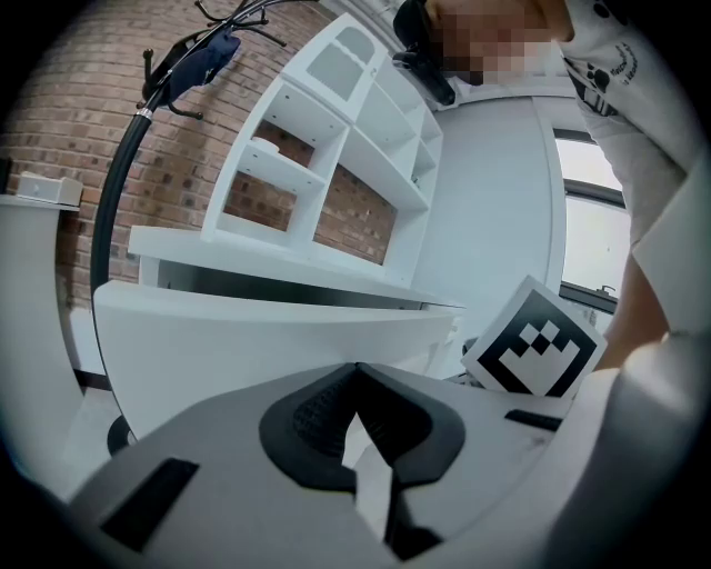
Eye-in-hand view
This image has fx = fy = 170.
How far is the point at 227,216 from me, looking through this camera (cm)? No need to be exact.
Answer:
51 cm
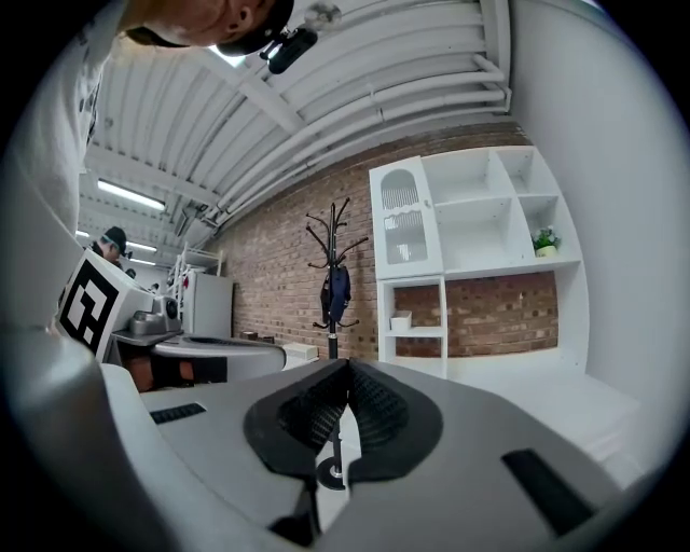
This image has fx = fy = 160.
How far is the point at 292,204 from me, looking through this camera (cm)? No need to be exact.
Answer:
173 cm
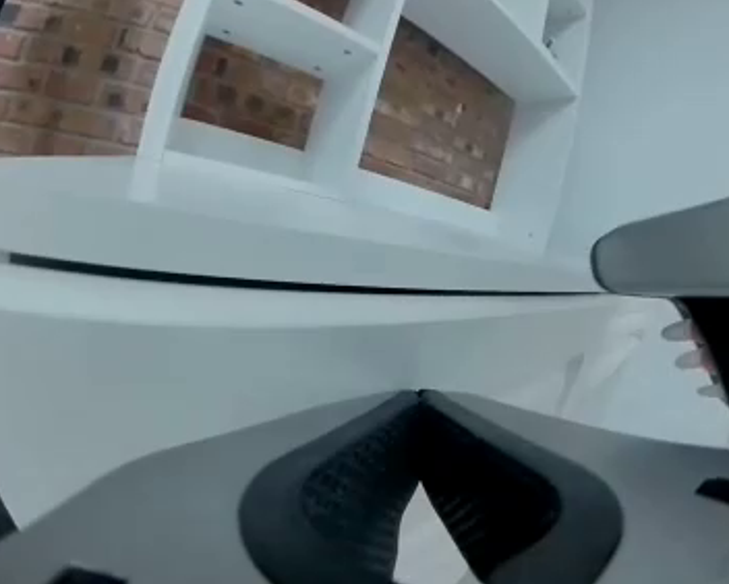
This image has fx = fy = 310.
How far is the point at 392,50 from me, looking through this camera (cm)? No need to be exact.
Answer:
72 cm
